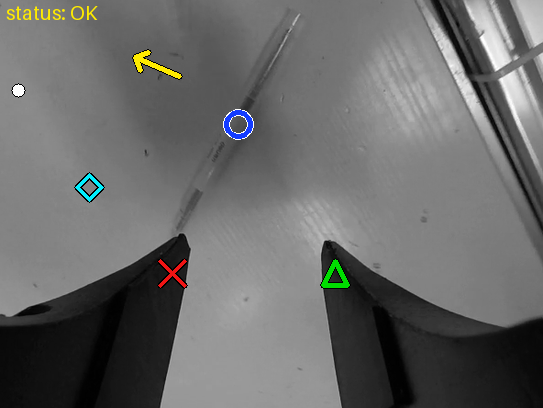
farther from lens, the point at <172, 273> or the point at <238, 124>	point at <238, 124>
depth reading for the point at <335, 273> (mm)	122
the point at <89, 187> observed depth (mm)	210
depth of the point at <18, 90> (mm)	193
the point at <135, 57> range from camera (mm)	184
